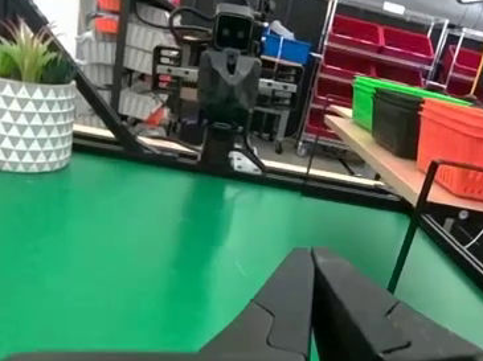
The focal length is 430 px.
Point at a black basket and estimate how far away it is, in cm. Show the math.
Location: (395, 130)
Edge pixels: (392, 152), (399, 93)
Apparent size = sqrt((399 - 392)^2 + (152 - 93)^2) = 59 px
Real size ≈ 6.6 cm
Depth = focal length * real size / apparent size = 430 * 6.6 / 59 = 48.1 cm
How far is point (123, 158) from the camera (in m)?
0.729
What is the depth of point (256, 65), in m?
0.502
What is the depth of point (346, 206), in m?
0.751
